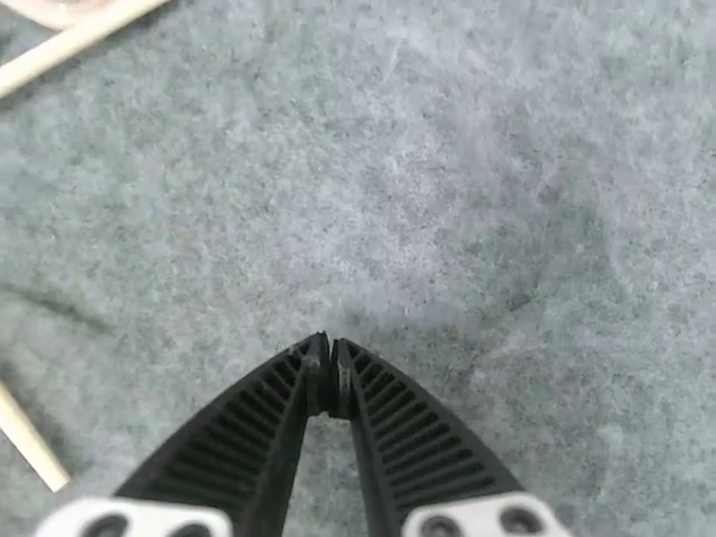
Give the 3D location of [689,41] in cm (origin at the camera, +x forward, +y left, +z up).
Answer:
(18.5, -11.8, 8.4)

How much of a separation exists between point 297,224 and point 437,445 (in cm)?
8.0

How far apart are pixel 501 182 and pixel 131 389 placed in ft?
0.404

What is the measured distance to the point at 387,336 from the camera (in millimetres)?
145

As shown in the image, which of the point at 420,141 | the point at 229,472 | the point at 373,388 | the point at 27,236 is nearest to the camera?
the point at 229,472

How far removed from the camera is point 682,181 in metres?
0.172

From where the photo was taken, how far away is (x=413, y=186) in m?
0.156

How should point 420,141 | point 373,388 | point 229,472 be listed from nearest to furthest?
point 229,472
point 373,388
point 420,141

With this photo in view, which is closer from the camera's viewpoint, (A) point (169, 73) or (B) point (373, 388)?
(B) point (373, 388)

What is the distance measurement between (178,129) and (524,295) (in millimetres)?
114

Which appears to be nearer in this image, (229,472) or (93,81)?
(229,472)

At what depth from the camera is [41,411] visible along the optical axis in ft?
0.416

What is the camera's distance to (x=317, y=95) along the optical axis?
0.156 metres

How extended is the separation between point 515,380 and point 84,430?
11.7 centimetres

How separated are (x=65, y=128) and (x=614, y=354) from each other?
6.83 inches

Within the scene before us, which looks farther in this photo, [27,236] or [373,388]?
[27,236]

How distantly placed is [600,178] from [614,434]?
0.265ft

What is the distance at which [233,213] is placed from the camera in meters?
0.145

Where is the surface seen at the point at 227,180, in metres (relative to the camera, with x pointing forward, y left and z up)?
(0.147, 0.041, 0.026)

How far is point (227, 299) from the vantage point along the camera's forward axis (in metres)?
0.140

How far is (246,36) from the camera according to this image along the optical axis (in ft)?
0.512

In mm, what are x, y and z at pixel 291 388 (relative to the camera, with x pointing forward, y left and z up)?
(109, 17, -26)

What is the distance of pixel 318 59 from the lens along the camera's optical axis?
0.159 metres
